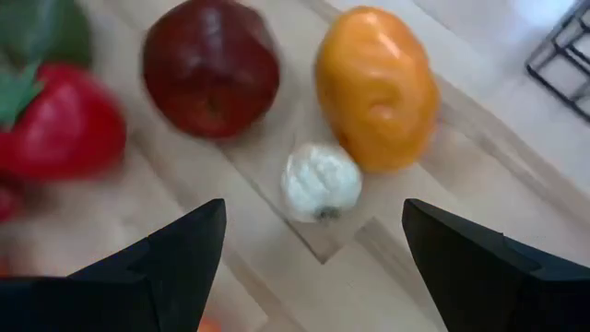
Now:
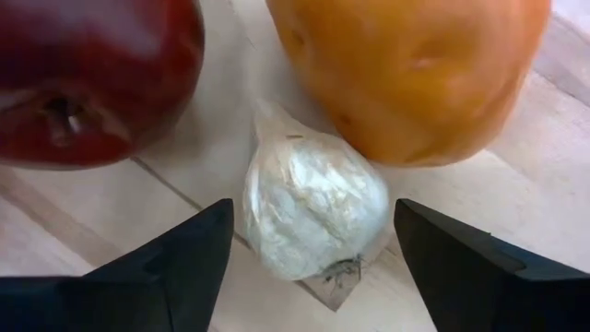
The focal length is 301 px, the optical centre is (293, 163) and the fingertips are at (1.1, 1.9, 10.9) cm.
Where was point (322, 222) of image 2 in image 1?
[320, 179]
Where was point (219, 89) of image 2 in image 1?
[277, 117]
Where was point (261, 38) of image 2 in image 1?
[307, 94]
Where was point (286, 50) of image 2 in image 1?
[319, 100]
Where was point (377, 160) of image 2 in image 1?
[360, 163]
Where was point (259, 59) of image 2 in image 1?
[304, 105]
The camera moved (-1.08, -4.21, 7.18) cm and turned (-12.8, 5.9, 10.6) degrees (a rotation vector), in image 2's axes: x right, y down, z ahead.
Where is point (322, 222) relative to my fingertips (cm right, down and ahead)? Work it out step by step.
Match in image 1: (320, 179)
Lens distortion: small
Corrected for the turn = (320, 179) rotated by (12.8, -5.9, -10.6) degrees = (285, 109)
Parallax in y = 109 − 222 = -113 px
Pixels from centre = 109 − 163 = -54 px
Depth = (focal length × move down − pixels from centre × move ahead) ÷ parallax = (301 × (-4.21) − (-54) × 7.18) ÷ (-113) = (-1267.21 − (-387.72)) ÷ (-113) = -879.49 ÷ (-113) = 7.8 cm
Right of the camera = (x − centre x) × depth ÷ focal length = (322 − 293) × 7.8 ÷ 301 = 0.8 cm
Down from the camera = (y − centre y) × depth ÷ focal length = (222 − 163) × 7.8 ÷ 301 = 1.5 cm
Offset = (right, down, depth) − fingertips = (0.8, 1.5, 7.8) − (1.1, 1.9, 10.9) = (-0.3, -0.4, -3.1) cm
Is that point where the fingertips would close? maybe
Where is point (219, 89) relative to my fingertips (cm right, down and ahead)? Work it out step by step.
Match in image 1: (277, 117)
Lens distortion: small
Corrected for the turn = (277, 117) rotated by (12.8, -5.9, -10.6) degrees = (228, 51)
Parallax in y = 51 − 89 = -38 px
Pixels from centre = 51 − 163 = -112 px
Depth = (focal length × move down − pixels from centre × move ahead) ÷ parallax = (301 × (-4.21) − (-112) × 7.18) ÷ (-38) = (-1267.21 − (-804.16)) ÷ (-38) = -463.05 ÷ (-38) = 12.2 cm
Right of the camera = (x − centre x) × depth ÷ focal length = (219 − 293) × 12.2 ÷ 301 = -3.0 cm
Down from the camera = (y − centre y) × depth ÷ focal length = (89 − 163) × 12.2 ÷ 301 = -3.0 cm
Offset = (right, down, depth) − fingertips = (-3.0, -3.0, 12.2) − (1.1, 1.9, 10.9) = (-4.1, -4.9, 1.3) cm
Is that point where the fingertips would close? no
